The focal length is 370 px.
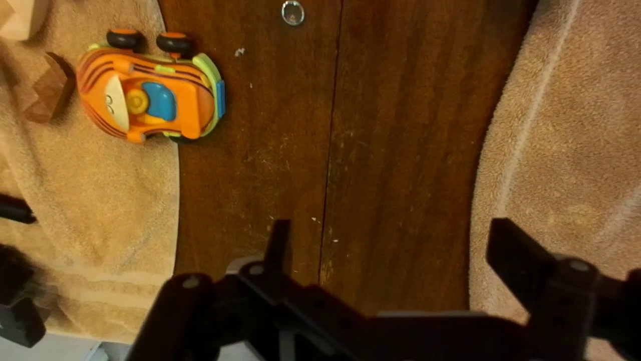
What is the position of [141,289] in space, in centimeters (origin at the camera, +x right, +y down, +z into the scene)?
(-24.7, 14.4, 50.1)

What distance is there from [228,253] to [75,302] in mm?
254

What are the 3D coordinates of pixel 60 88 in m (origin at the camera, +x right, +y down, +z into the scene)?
(-0.240, -0.086, 0.336)

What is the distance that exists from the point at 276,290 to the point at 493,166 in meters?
0.30

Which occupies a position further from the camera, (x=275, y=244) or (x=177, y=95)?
(x=177, y=95)

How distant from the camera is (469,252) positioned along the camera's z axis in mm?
426

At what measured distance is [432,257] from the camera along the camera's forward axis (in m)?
0.44

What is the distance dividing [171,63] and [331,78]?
13.8cm

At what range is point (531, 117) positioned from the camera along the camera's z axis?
1.084ft

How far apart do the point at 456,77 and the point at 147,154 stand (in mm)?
318

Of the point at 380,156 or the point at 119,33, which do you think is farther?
the point at 380,156

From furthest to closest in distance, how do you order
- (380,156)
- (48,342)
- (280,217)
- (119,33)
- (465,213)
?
(48,342) > (280,217) > (465,213) > (380,156) > (119,33)

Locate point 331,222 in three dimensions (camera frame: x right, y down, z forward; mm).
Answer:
(10, 46, 425)

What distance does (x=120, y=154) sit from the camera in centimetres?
39.1

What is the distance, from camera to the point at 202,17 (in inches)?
12.64

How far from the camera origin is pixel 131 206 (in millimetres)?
427

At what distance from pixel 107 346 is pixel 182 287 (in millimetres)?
613

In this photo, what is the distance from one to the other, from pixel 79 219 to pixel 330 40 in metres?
0.36

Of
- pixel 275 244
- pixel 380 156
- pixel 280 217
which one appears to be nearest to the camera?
pixel 275 244

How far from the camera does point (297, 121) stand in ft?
1.19

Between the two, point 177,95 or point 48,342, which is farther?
point 48,342

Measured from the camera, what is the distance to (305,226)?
0.43 m

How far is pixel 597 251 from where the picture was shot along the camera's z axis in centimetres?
40.5
